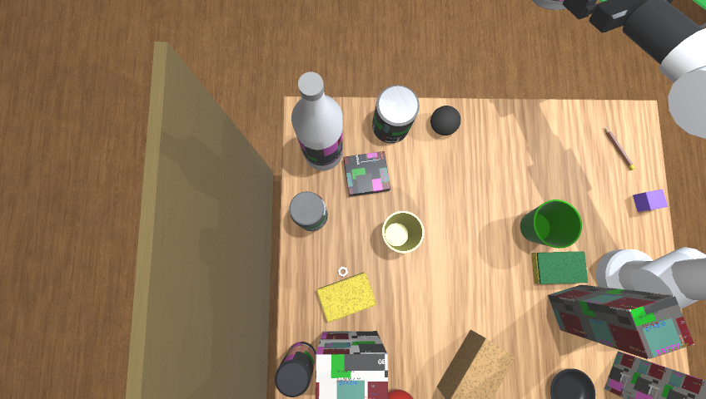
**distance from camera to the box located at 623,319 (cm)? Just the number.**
54.1

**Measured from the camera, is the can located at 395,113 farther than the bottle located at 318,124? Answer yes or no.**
yes

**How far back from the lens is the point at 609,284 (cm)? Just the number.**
70.5

